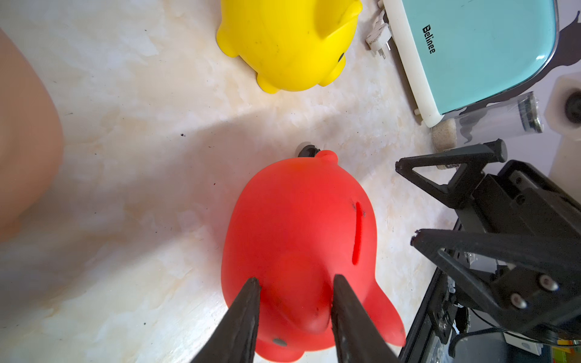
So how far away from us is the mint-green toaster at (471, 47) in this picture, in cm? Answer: Close to 33.0 cm.
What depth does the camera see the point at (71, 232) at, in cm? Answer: Around 12.1 cm.
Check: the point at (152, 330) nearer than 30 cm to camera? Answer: yes
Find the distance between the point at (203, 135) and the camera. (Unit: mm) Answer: I'd estimate 172 mm.
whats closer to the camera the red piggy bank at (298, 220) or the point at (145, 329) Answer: Looks like the red piggy bank at (298, 220).
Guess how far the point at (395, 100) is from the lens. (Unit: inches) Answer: Roughly 14.9 in.
